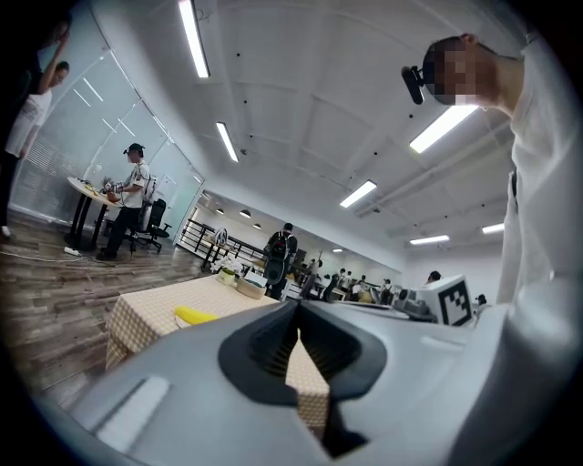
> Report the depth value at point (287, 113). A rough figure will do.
91 in
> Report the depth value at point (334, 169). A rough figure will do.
136 in
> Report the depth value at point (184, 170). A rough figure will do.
114 in
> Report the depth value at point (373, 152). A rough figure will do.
95 in
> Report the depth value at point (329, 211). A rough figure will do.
176 in
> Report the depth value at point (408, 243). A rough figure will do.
181 in
